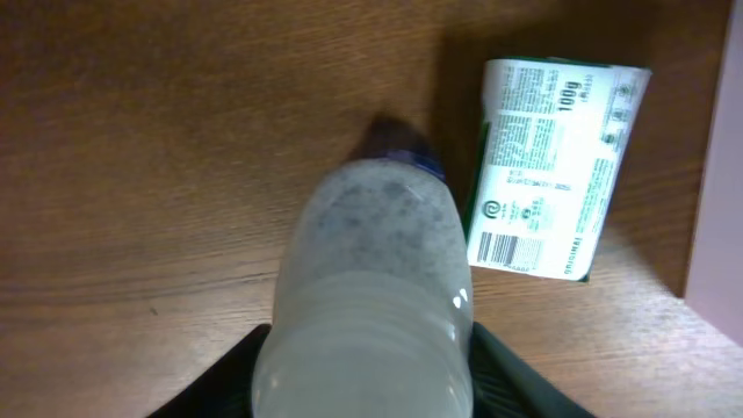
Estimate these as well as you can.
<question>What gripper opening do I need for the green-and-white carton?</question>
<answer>Approximately 2 in</answer>
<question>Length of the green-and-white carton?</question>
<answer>Approximately 3 in</answer>
